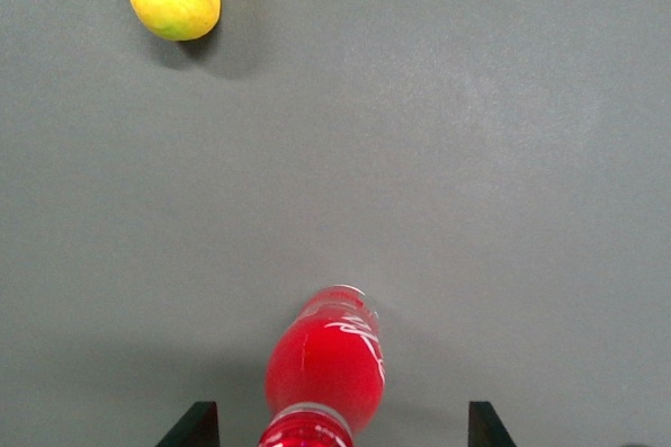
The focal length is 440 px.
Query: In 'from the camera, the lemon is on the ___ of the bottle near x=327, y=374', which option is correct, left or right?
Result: left
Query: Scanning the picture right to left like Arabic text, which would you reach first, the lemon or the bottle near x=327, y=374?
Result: the bottle
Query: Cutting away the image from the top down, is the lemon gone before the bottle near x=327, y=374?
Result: yes
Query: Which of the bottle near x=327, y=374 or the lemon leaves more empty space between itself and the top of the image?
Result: the bottle
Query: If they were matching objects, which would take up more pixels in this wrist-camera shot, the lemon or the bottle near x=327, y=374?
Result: the bottle
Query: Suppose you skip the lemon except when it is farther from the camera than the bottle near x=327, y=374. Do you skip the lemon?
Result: no
